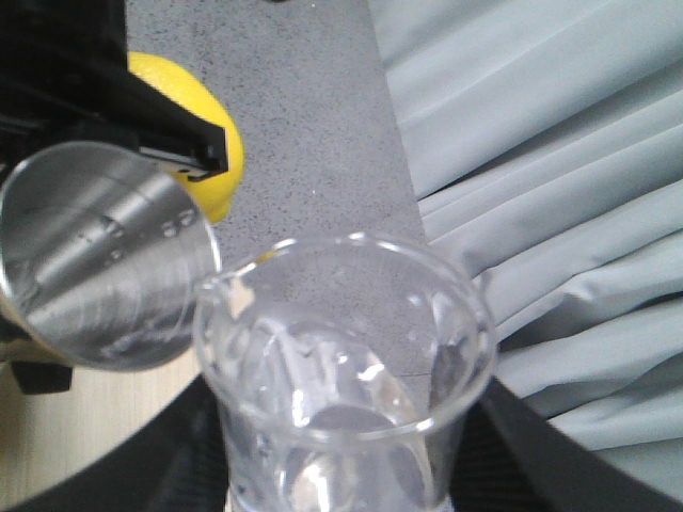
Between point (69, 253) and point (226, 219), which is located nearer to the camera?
point (69, 253)

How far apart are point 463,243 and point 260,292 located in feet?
1.535

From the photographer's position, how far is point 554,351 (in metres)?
0.473

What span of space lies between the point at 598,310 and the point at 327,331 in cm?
40.4

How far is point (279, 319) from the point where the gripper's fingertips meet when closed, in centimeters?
2.2

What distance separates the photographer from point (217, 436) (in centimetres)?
9.0

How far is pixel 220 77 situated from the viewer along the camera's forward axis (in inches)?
15.51

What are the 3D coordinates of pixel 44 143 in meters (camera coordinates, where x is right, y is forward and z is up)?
(-0.075, 0.132, 0.025)

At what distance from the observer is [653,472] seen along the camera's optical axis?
44.0cm

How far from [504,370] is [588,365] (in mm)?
81

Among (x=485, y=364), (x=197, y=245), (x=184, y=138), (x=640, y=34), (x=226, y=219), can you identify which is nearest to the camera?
(x=485, y=364)

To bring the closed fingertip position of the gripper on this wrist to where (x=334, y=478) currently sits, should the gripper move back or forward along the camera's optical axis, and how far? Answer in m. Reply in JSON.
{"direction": "back", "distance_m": 0.030}

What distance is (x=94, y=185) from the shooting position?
0.377 feet

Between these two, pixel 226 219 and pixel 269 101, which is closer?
pixel 226 219

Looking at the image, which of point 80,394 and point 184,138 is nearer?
point 184,138

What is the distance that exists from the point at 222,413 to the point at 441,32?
25.44 inches

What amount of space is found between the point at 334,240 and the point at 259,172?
299mm

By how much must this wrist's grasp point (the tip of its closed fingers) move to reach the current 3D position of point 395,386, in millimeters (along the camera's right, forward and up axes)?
(11, 3, -1)

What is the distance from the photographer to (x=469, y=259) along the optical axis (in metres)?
0.554

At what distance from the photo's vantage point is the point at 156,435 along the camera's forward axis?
0.261 ft

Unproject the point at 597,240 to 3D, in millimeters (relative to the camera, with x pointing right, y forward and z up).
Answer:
(221, 463, 4)

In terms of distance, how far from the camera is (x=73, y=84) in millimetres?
145

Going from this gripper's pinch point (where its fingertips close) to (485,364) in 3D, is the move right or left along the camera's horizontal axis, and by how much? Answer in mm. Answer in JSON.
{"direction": "right", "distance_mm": 26}

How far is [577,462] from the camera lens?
7.2cm

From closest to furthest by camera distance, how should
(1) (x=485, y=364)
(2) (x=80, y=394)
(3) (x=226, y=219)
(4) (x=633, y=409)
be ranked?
(1) (x=485, y=364)
(2) (x=80, y=394)
(3) (x=226, y=219)
(4) (x=633, y=409)

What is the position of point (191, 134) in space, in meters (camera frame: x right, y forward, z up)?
(-0.056, 0.190, 0.040)

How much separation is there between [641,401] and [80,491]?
0.475m
